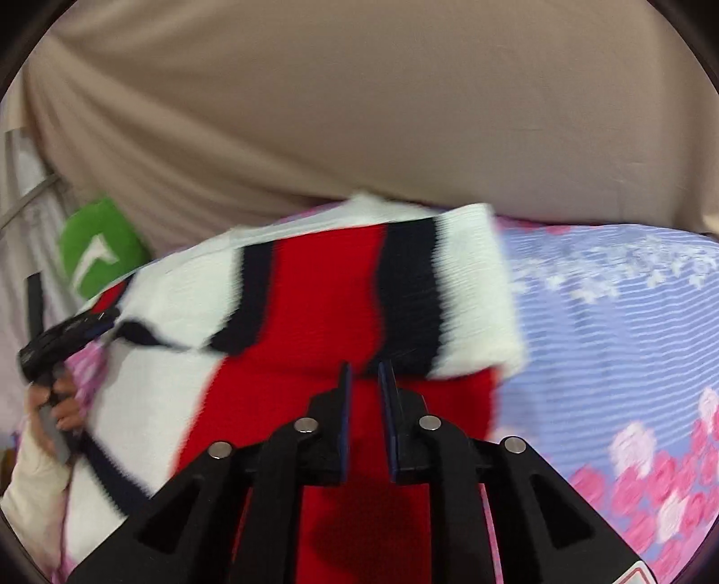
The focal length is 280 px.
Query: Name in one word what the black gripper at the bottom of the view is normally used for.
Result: Grasping
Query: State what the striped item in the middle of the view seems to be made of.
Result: It seems to be made of knitted fabric.
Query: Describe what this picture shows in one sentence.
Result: A black two-fingered gripper faces a red, white and dark striped knitted item on a bed with patterned bedding, while a hand at the left holds another black gripping tool near a green cushion.
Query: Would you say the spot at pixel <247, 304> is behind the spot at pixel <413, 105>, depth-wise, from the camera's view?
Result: yes
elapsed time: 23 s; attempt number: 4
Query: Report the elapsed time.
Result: The elapsed time is 23 seconds.
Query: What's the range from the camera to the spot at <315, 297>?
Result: 25.4cm
